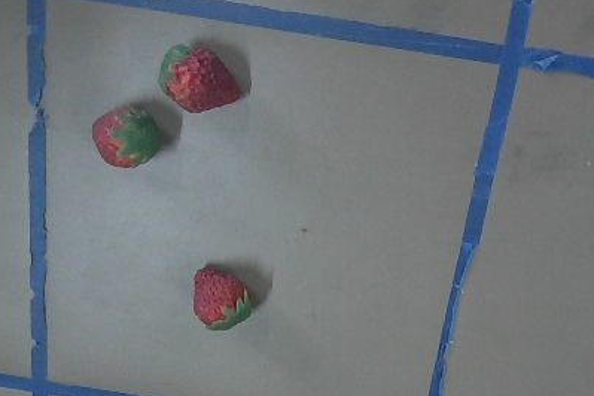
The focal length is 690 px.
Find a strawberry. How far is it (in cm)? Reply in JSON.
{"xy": [195, 78], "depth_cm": 33.3}
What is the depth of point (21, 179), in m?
0.384
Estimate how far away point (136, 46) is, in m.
0.357
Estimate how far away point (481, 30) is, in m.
0.344
